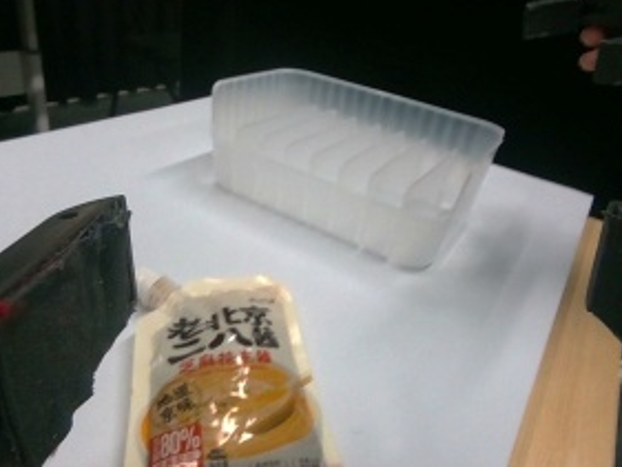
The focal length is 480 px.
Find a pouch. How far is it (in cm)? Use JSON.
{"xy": [229, 377], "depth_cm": 23.3}
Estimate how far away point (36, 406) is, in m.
0.059
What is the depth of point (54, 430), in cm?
6.3
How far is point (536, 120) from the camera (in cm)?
92.8
